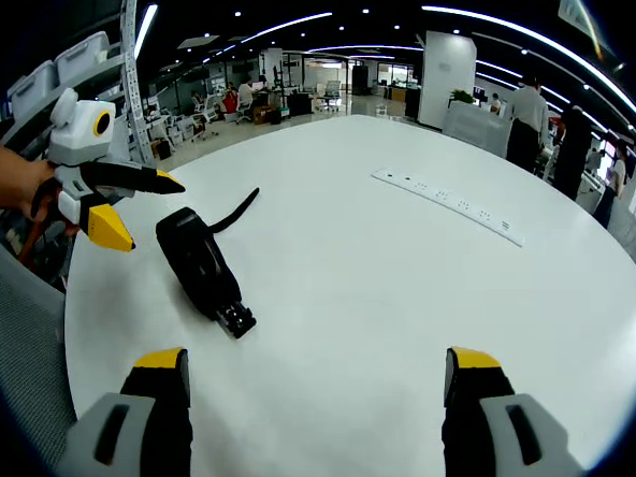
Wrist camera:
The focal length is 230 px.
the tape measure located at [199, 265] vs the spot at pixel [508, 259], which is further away The spot at pixel [508, 259], by depth.
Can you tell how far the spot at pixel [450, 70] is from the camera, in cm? I'd estimate 328.6 centimetres.
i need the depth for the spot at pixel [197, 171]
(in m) I'd estimate 0.478 metres.
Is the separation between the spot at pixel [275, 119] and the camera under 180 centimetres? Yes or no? No
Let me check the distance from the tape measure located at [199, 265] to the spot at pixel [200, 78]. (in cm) About 660.5 centimetres, straight-line.
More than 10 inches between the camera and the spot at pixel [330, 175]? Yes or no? Yes
